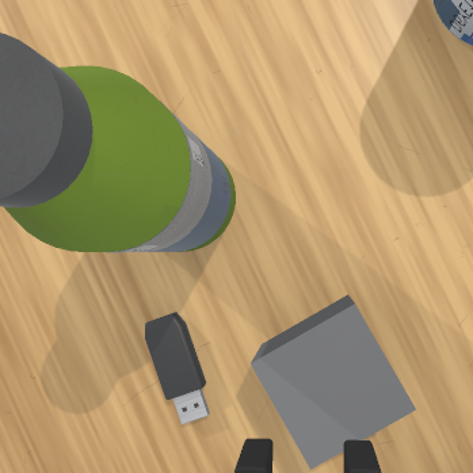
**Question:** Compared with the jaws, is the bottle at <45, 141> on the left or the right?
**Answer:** left

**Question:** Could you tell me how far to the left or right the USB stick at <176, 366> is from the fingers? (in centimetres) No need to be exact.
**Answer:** left: 6 centimetres

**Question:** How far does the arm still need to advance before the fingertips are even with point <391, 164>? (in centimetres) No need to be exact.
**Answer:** 11 centimetres

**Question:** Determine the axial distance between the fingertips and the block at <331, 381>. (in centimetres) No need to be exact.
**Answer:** 7 centimetres

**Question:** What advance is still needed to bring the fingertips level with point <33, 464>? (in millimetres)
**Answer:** 113 millimetres

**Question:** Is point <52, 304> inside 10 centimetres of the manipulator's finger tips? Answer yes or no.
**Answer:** no

